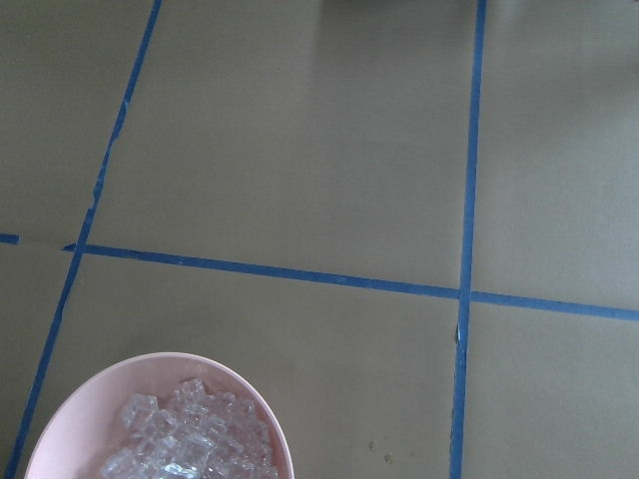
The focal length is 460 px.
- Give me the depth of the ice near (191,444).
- 384mm
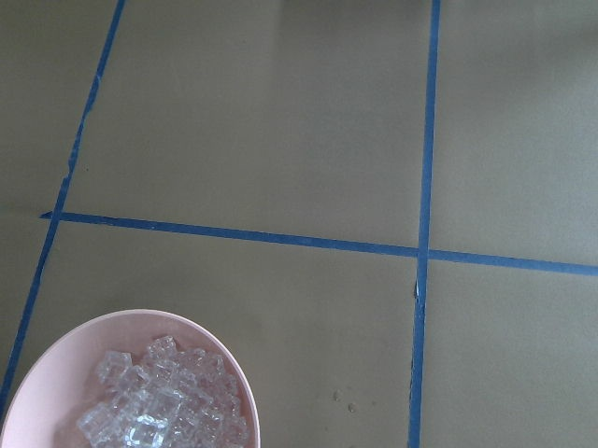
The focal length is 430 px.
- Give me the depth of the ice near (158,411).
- 371mm
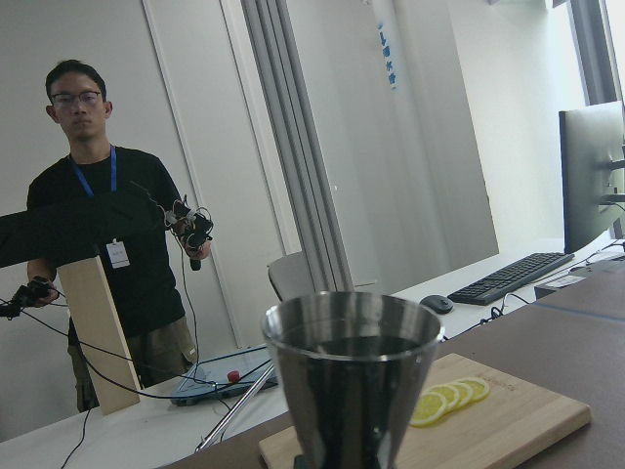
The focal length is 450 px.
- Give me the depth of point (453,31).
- 2328mm
